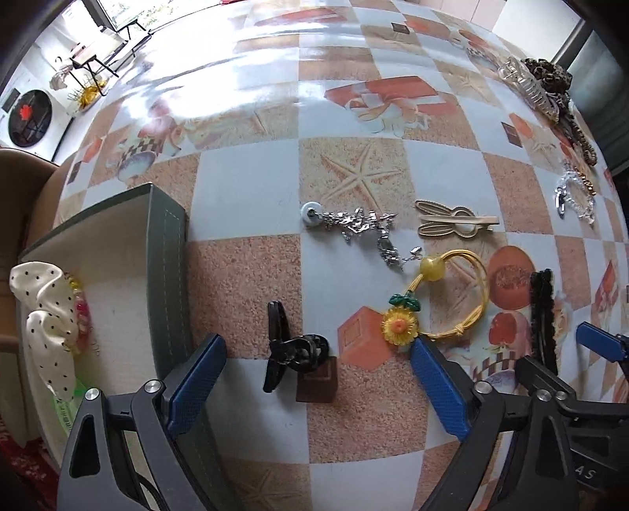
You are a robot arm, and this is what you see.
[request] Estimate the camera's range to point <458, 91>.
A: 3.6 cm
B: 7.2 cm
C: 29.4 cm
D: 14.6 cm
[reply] D
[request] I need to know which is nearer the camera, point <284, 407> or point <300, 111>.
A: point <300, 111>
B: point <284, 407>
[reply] B
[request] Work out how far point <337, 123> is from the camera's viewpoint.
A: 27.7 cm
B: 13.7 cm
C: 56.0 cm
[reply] B
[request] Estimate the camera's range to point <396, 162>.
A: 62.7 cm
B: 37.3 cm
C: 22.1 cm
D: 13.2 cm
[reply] D
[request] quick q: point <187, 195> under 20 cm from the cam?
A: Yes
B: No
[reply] A
